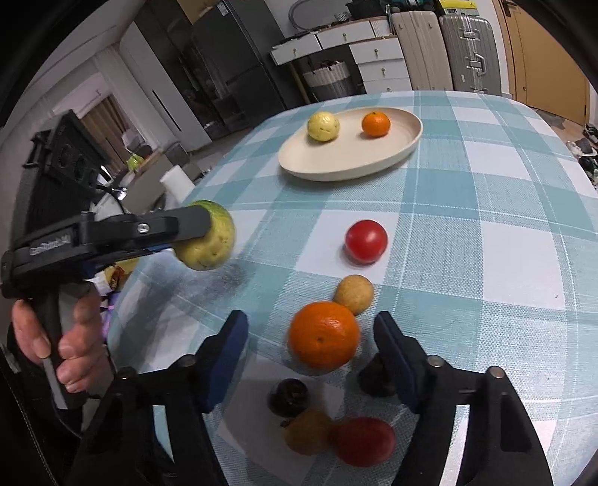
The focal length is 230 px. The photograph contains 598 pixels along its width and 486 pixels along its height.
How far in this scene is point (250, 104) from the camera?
181.6 cm

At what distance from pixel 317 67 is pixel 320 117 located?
1.756 meters

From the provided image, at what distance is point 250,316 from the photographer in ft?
0.597

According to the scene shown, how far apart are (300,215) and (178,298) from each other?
0.556 feet

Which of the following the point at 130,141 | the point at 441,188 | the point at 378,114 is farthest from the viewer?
the point at 130,141

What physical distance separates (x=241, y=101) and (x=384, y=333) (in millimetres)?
2443

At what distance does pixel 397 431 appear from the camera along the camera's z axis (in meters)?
0.095

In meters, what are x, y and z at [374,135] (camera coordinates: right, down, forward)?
(0.087, -0.167, 0.270)

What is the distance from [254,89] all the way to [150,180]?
1356 mm

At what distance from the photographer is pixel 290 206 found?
0.827 ft

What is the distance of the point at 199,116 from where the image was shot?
227.1 cm

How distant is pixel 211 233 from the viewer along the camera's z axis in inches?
4.99

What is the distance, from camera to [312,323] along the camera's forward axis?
12.0cm

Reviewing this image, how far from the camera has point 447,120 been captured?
0.850 ft

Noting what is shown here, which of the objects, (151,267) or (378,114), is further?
(151,267)

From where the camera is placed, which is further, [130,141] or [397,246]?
[130,141]

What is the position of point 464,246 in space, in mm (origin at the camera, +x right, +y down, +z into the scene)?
(117, -9, 146)

